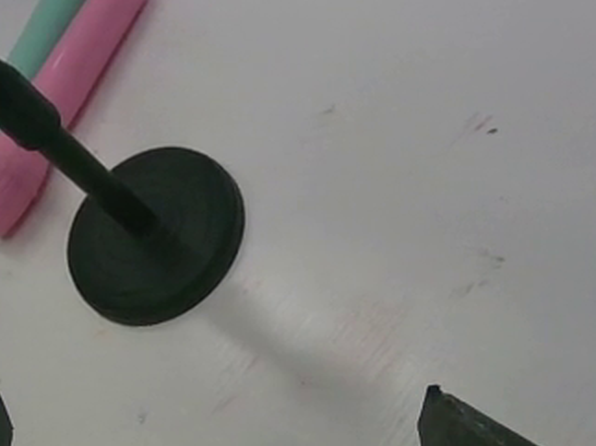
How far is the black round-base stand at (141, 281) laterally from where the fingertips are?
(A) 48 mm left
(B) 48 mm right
A
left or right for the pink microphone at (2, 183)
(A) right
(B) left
B
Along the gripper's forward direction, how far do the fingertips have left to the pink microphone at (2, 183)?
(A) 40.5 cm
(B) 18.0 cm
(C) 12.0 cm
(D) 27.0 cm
D
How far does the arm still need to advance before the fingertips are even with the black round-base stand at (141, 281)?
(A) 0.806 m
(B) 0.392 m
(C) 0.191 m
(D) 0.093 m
C
